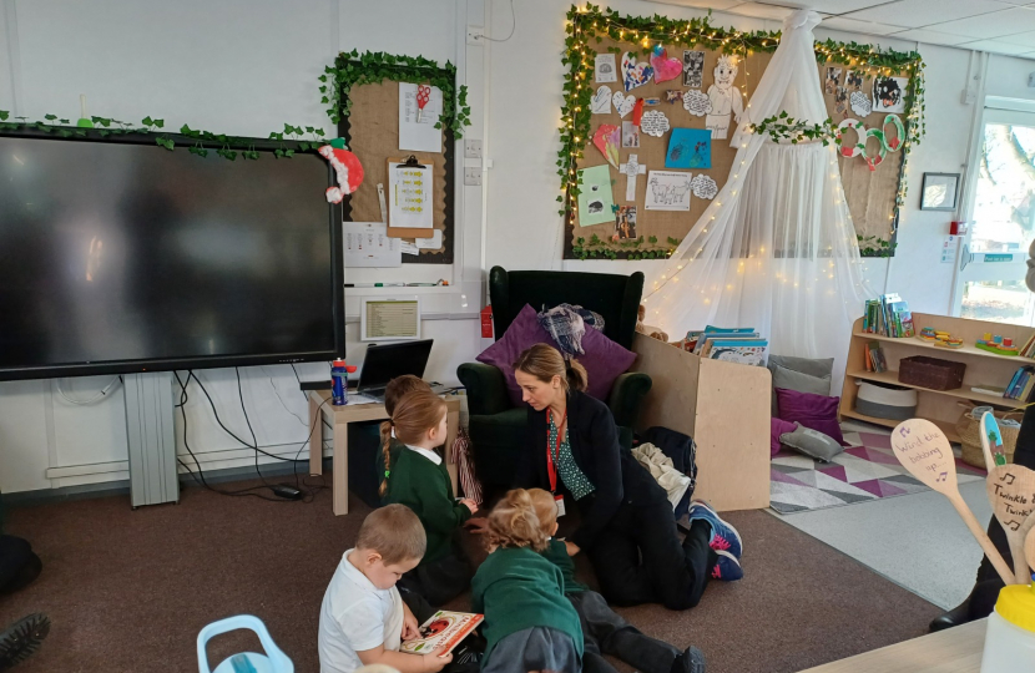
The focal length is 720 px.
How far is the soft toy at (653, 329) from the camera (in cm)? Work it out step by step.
Edges: (638, 306), (667, 341)
Real span ≈ 25.0 cm
Apparent span = √((667 - 638)² + (341 - 306)²) = 45 px
Depth = focal length × real span / apparent span = 720 × 25.0 / 45 = 400.0 cm
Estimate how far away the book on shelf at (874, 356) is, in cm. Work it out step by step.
Edges: (874, 340), (877, 372)
Real span ≈ 21.9 cm
Apparent span = √((877 - 874)² + (372 - 340)²) = 32 px
Depth = focal length × real span / apparent span = 720 × 21.9 / 32 = 492.7 cm
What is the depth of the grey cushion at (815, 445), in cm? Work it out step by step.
Edges: (785, 432), (837, 455)
Real span ≈ 32.5 cm
Apparent span = √((837 - 785)² + (455 - 432)²) = 57 px
Depth = focal length × real span / apparent span = 720 × 32.5 / 57 = 410.5 cm
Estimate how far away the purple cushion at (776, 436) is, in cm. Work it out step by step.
Edges: (774, 416), (774, 457)
Real span ≈ 24.6 cm
Apparent span = 457 - 416 = 41 px
Depth = focal length × real span / apparent span = 720 × 24.6 / 41 = 432.0 cm
